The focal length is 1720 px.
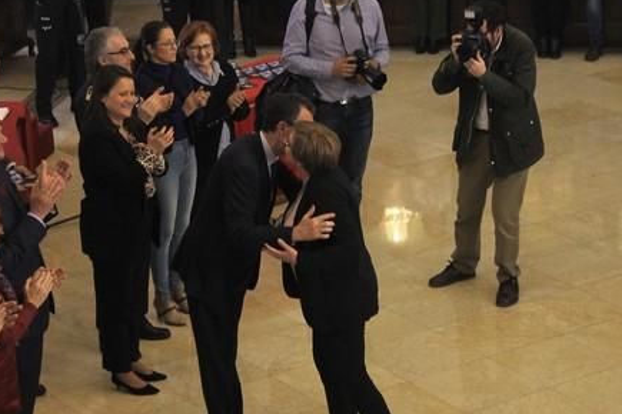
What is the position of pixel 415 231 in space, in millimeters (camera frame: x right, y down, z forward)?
(553, 133, 9105)

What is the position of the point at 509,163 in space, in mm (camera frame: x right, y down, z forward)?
(920, -202, 7938)

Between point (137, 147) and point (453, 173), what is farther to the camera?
point (453, 173)

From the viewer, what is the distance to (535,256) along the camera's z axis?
28.7 feet

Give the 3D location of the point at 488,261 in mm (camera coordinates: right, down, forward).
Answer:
(896, 278, 8665)

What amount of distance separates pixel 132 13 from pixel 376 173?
463cm

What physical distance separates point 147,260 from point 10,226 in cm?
114

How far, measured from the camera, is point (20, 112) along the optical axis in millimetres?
9504

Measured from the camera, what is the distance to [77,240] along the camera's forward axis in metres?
9.07

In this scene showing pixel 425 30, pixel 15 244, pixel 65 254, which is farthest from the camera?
pixel 425 30

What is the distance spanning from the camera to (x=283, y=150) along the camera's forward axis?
6257mm

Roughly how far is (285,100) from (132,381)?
66.1 inches

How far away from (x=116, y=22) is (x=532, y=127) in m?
6.43

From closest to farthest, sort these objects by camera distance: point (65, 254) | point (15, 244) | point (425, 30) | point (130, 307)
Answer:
point (15, 244) < point (130, 307) < point (65, 254) < point (425, 30)

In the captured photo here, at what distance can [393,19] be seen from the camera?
1301cm

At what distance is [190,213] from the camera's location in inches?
317

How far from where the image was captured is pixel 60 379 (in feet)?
24.7

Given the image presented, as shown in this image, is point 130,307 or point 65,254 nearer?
point 130,307

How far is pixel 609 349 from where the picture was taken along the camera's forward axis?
7637 millimetres

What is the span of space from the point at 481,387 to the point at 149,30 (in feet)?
7.06

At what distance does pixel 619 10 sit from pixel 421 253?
4.63 m

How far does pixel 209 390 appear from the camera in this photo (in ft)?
21.6

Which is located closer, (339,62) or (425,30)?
(339,62)
